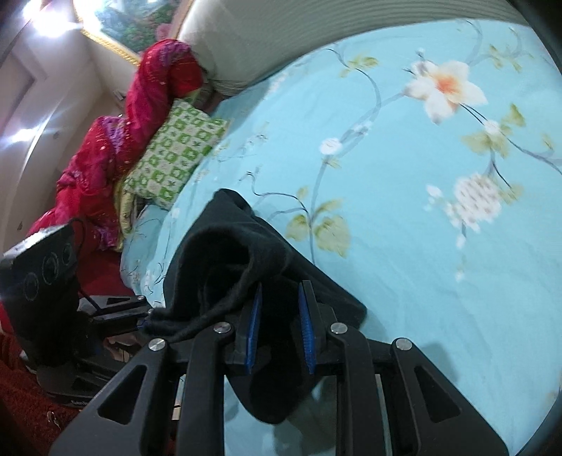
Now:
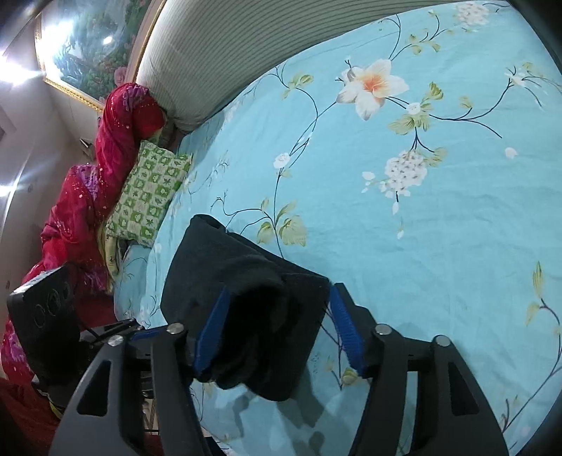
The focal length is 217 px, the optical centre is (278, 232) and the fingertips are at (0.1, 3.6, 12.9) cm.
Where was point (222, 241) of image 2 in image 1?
[247, 229]
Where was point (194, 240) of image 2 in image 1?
[214, 219]
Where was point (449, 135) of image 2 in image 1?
[527, 172]
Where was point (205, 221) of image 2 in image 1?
[231, 200]
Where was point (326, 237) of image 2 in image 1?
[373, 254]
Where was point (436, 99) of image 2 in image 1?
[516, 124]
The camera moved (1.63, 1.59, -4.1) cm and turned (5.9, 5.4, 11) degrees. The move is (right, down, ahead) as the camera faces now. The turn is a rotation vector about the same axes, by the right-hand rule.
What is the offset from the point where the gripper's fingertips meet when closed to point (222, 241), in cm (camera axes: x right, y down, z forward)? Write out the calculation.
Match in image 1: (247, 229)
Lens distortion: small
With the camera's turn undone = (247, 229) rotated by (-5.9, -5.4, -11) degrees = (228, 260)
Disparity in y = 260 - 241 = 19 px
Pixels from centre = 260 - 232 = 28 px
Depth = (focal length × move down - pixels from centre × move ahead) / disparity = (217 × 1.59 - 28 × (-4.1)) / 19 = (345.03 - (-114.8)) / 19 = 459.83 / 19 = 24.2 cm
Right of the camera ≈ -6.5 cm
Down from the camera ≈ 1.0 cm
Offset = (right, down, depth) - fingertips = (-6.5, 1.0, 24.2) - (0.1, 3.6, 12.9) = (-6.6, -2.6, 11.3) cm
Between the fingers? no
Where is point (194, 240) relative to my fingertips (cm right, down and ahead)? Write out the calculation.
Match in image 1: (214, 219)
Lens distortion: small
With the camera's turn undone = (214, 219) rotated by (-5.9, -5.4, -11) degrees = (192, 256)
Disparity in y = 256 - 240 = 16 px
Pixels from centre = 256 - 232 = 24 px
Depth = (focal length × move down - pixels from centre × move ahead) / disparity = (217 × 1.59 - 24 × (-4.1)) / 16 = (345.03 - (-98.4)) / 16 = 443.43 / 16 = 27.7 cm
Right of the camera ≈ -11.4 cm
Down from the camera ≈ 1.2 cm
Offset = (right, down, depth) - fingertips = (-11.4, 1.2, 27.7) - (0.1, 3.6, 12.9) = (-11.5, -2.4, 14.8) cm
Between the fingers? no
